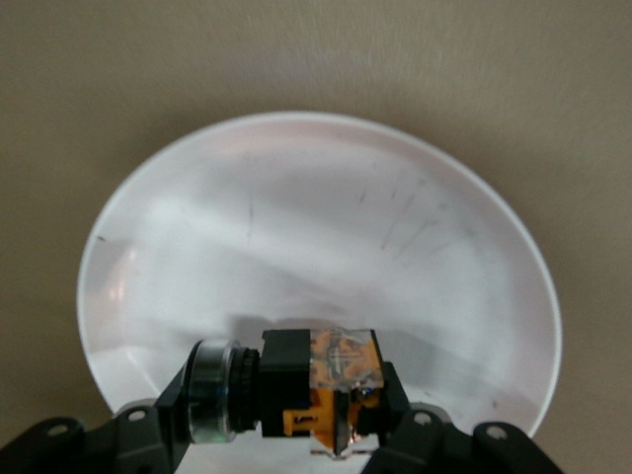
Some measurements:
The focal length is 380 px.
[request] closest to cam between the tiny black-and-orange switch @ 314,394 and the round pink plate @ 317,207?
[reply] The tiny black-and-orange switch
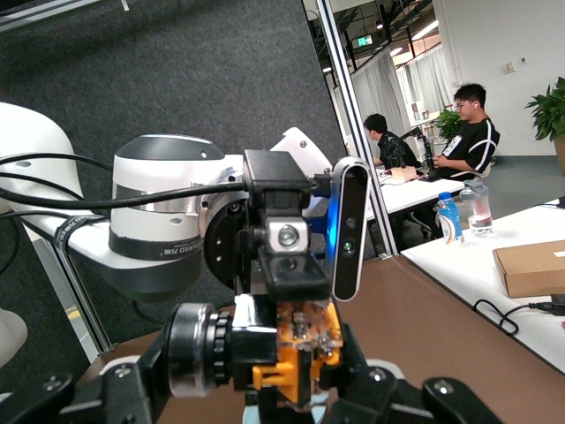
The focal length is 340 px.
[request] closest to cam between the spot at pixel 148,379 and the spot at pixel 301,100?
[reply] The spot at pixel 148,379
